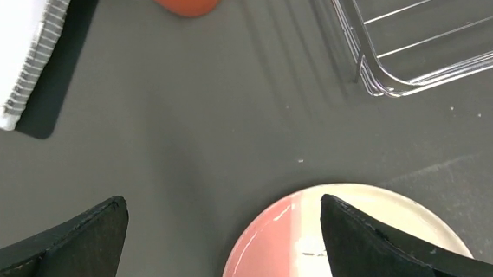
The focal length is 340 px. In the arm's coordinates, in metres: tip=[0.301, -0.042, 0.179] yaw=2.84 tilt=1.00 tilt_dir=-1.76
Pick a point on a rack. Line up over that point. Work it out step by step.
Rack: at (415, 15)
Spot straight below the gripper: (255, 201)
Gap right in the image ≈ 0.139 m
Gap up in the image ≈ 0.159 m
Image right, in the arm's axes = (cos(yaw), sin(yaw)) = (cos(2.84), sin(2.84)) = (-0.955, 0.297)
Image up, in the arm's axes = (-sin(yaw), cos(yaw)) = (-0.297, -0.955)
Move = gap right × image right + gap up × image up = 0.139 × (-0.955, 0.297) + 0.159 × (-0.297, -0.955) = (-0.180, -0.111) m
Target = tip + move = (0.301, -0.042) + (-0.180, -0.111) = (0.121, -0.153) m
Distance to move = √((-0.180)² + (-0.111)²) = 0.211 m
Lined up already (within 0.02 m)? 0.211 ≥ 0.02, so no
